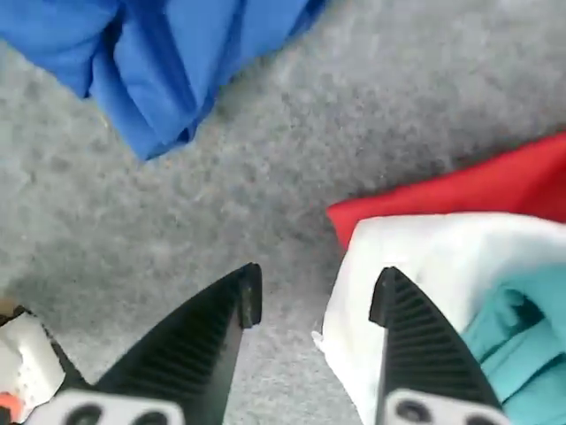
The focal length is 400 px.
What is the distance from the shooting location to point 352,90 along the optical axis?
0.155 meters

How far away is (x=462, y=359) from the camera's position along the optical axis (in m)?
0.088

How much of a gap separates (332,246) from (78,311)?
0.148 meters

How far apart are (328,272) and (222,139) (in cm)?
8.2

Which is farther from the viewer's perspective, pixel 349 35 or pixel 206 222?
pixel 206 222

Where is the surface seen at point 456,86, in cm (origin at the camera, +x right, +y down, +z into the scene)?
(6.7, -4.6, 15.1)

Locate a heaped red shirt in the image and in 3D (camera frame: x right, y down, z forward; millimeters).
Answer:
[495, 186], at (82, -8, 153)

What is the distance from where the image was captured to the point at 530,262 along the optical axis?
139 millimetres

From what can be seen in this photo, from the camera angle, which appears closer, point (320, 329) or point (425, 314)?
point (425, 314)

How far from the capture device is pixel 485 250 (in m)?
0.142

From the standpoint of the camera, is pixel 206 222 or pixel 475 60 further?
pixel 206 222

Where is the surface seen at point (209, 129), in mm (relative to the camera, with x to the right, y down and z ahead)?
(-29, -33, 168)

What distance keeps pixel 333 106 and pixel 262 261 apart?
3.23 inches

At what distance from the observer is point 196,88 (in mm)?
158

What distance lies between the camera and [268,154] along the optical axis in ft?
0.560

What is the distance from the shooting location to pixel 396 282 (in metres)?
0.122

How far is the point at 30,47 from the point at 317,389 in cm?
21.9

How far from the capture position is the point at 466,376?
0.083 m
